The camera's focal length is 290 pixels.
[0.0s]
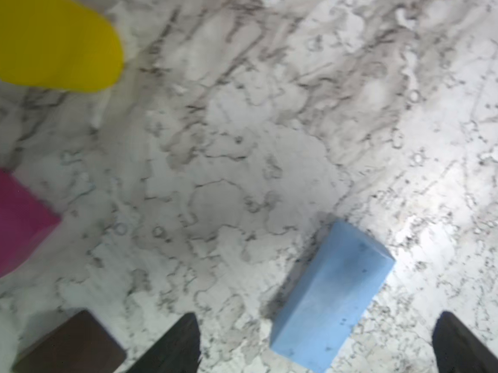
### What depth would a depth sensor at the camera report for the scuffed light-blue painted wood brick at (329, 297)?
It's about 124 mm away.

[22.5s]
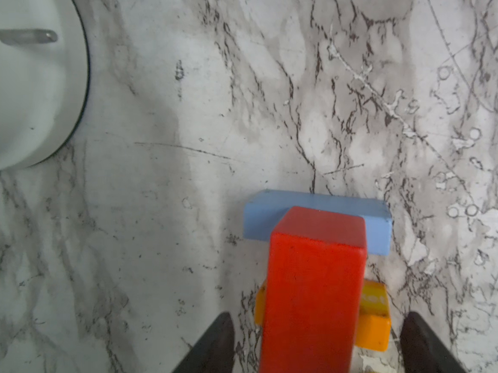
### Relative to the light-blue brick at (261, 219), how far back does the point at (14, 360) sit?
117 mm.

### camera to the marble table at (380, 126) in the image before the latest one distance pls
117 mm.

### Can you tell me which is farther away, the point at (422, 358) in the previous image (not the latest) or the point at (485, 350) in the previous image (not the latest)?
The point at (422, 358) in the previous image (not the latest).

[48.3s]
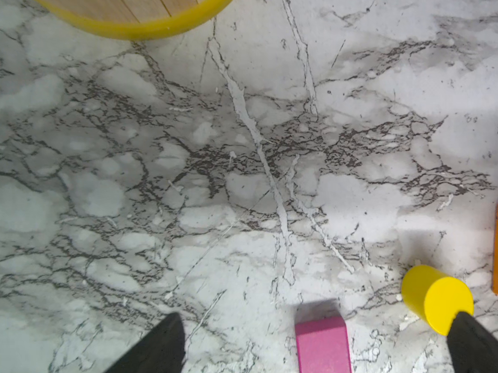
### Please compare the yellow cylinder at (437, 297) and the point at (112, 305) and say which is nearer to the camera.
the yellow cylinder at (437, 297)

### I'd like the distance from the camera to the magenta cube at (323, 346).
165 mm.

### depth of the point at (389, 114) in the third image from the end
116 mm from the camera.

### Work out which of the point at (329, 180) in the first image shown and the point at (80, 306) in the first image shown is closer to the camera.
That's the point at (329, 180) in the first image shown.

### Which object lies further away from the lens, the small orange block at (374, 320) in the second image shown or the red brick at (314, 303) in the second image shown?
Looks like the small orange block.

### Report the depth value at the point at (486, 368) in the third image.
I'd say 63 mm.

